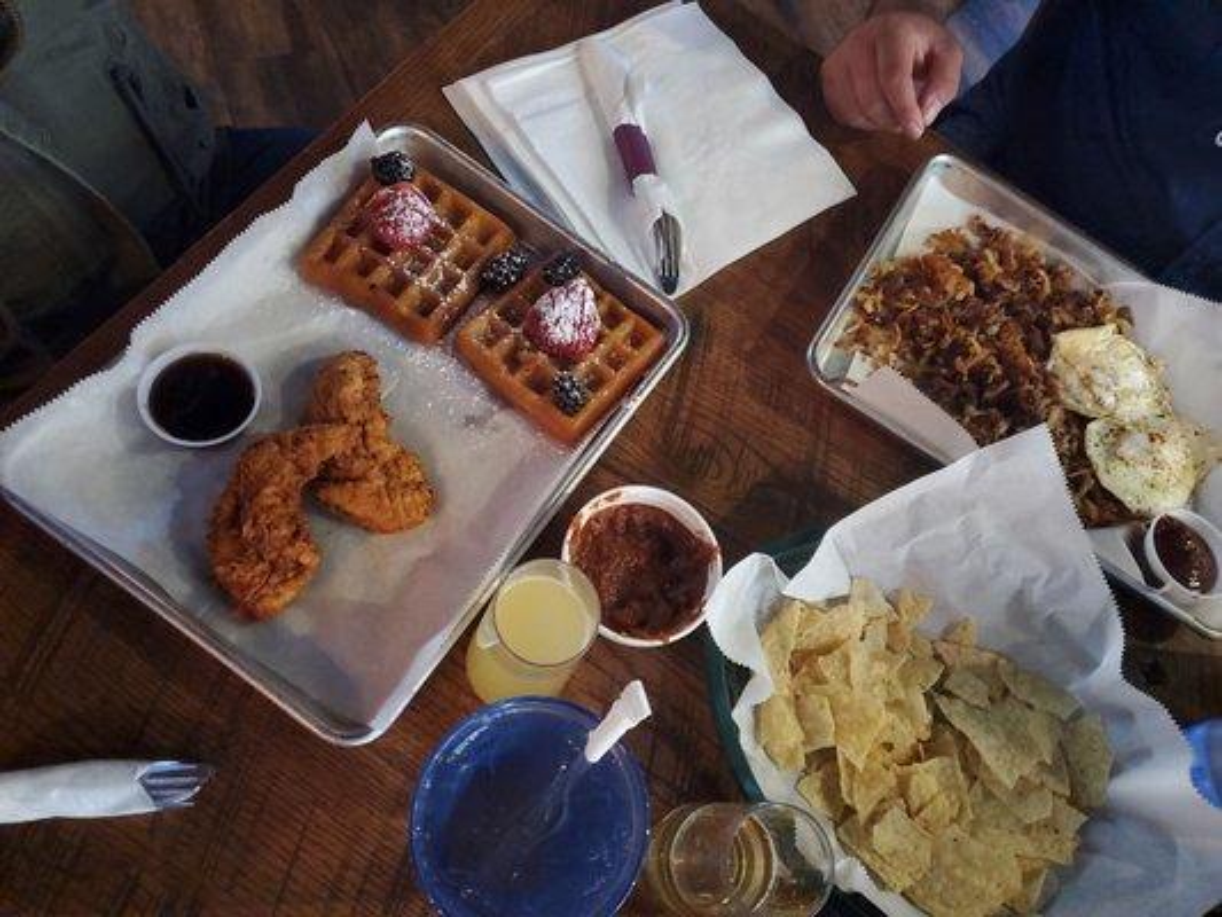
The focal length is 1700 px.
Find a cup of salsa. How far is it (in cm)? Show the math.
Location: (645, 562)
Opposite edges: (606, 491), (684, 636)
Apparent span = √((684 − 606)² + (636 − 491)²) = 165 px
Real span ≈ 8.8 cm
Depth = focal length × real span ÷ apparent span = 1700 × 8.8 ÷ 165 = 90.7 cm
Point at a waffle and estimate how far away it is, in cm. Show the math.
Location: (413, 271)
Opposite edges: (301, 273), (512, 244)
Apparent span = √((512 − 301)² + (273 − 244)²) = 213 px
Real span ≈ 12.2 cm
Depth = focal length × real span ÷ apparent span = 1700 × 12.2 ÷ 213 = 97.4 cm
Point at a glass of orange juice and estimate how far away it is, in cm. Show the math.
Location: (533, 631)
Opposite edges: (482, 698), (578, 571)
Apparent span = √((578 − 482)² + (698 − 571)²) = 159 px
Real span ≈ 8.1 cm
Depth = focal length × real span ÷ apparent span = 1700 × 8.1 ÷ 159 = 86.6 cm
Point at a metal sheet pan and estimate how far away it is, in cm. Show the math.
Location: (1019, 218)
Opposite edges: (904, 191), (1207, 636)
Apparent span = √((1207 − 904)² + (636 − 191)²) = 538 px
Real span ≈ 34.2 cm
Depth = focal length × real span ÷ apparent span = 1700 × 34.2 ÷ 538 = 108.1 cm
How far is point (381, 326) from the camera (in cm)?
98.1
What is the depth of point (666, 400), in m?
0.99
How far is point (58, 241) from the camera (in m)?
0.98
